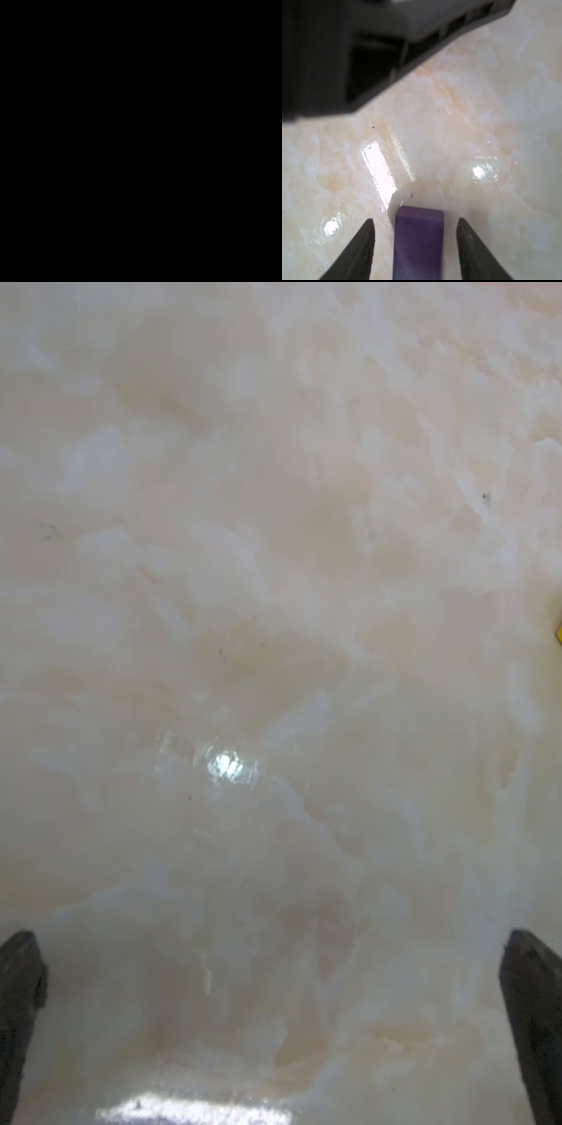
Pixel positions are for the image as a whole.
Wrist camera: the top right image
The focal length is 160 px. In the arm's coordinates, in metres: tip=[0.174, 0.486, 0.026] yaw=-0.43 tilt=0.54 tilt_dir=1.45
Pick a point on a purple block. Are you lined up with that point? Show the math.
Purple block: pixel (417, 247)
Going straight down, the gripper lands at: (416, 228)
Error right in the picture ≈ 0.002 m
Error up in the picture ≈ -0.009 m
Picture right, in the arm's axes = (cos(yaw), sin(yaw)) = (cos(-0.43), sin(-0.43)) = (0.909, -0.417)
Picture up, in the arm's axes = (-sin(yaw), cos(yaw)) = (0.417, 0.909)
Move = error right × picture right + error up × picture up = 0.002 × (0.909, -0.417) + (-0.009) × (0.417, 0.909) = (-0.002, -0.009) m
Goal = tip + move = (0.174, 0.486) + (-0.002, -0.009) = (0.172, 0.477) m
Distance to move = √((-0.002)² + (-0.009)²) = 0.009 m
Lined up (within 0.02 m)? 0.009 < 0.02, so yes
